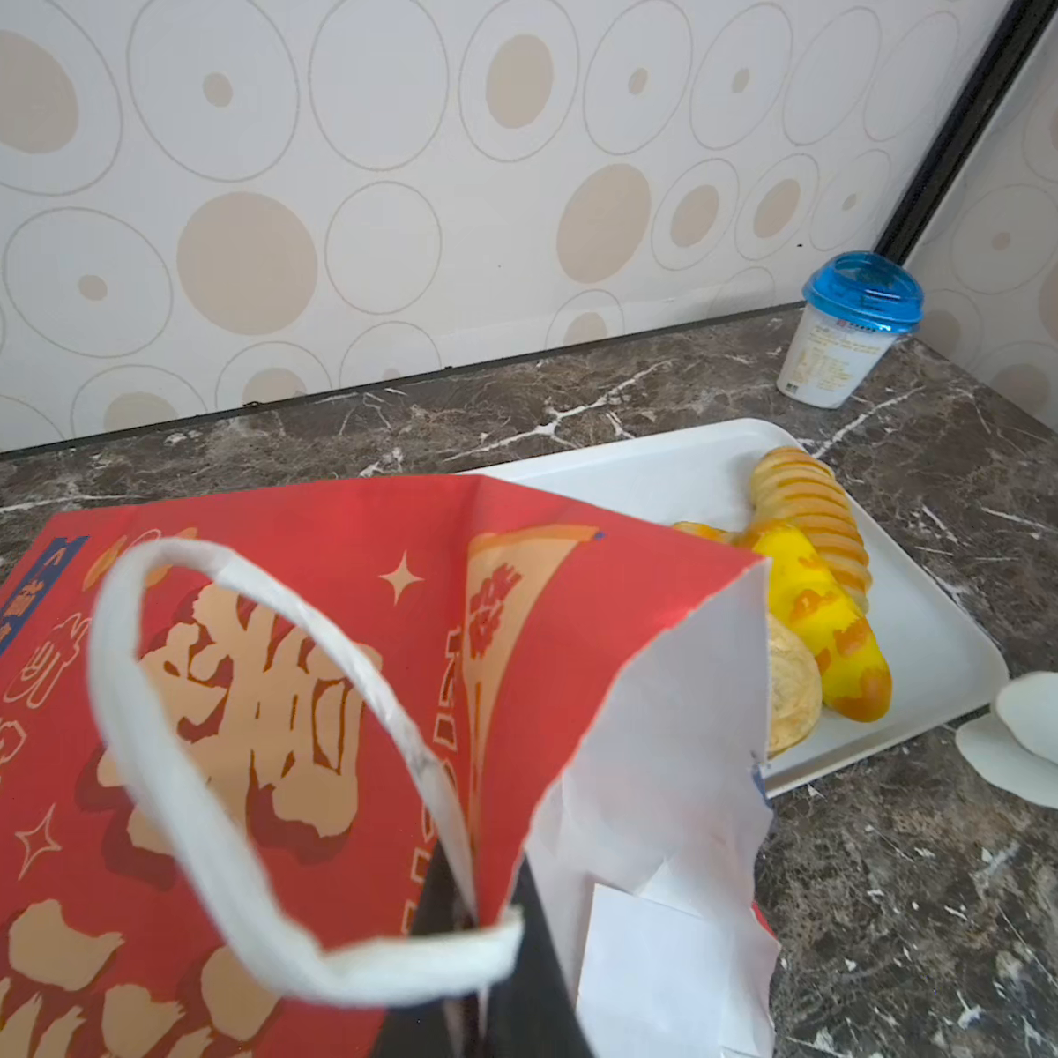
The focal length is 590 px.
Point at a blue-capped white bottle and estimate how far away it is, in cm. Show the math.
Location: (862, 295)
Edges: (803, 292), (876, 363)
Size in the image = √((876 − 803)² + (363 − 292)²) = 102 px
Real size ≈ 9.0 cm
Distance = focal length × real size ÷ size in the image = 590 × 9.0 ÷ 102 = 52.1 cm
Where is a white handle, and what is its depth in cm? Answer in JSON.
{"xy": [386, 972], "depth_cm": 6.5}
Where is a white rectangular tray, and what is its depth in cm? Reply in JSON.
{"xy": [662, 479], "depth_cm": 49.3}
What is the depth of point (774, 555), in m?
0.377
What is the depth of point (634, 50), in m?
0.482
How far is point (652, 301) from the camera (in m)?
0.666
